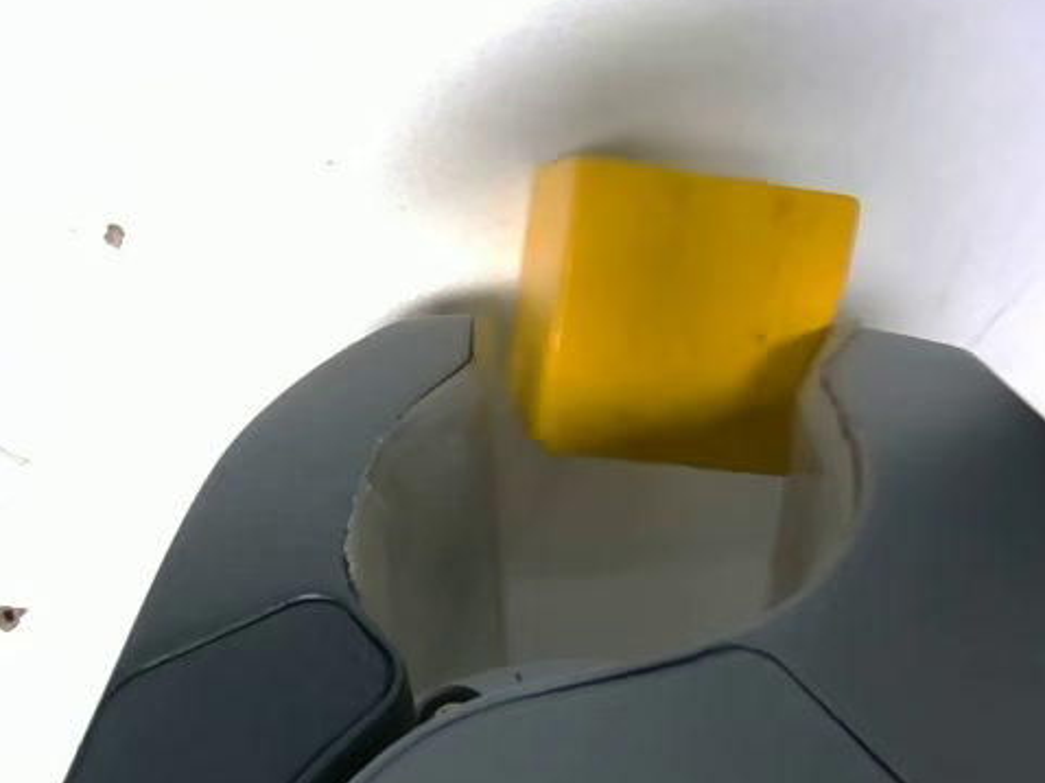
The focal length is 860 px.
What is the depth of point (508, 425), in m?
0.159
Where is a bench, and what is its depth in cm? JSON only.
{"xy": [116, 75], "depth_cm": 13.8}
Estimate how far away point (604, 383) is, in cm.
11.5
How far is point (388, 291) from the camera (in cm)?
15.0
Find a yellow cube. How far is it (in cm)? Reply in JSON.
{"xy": [685, 305], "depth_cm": 11.3}
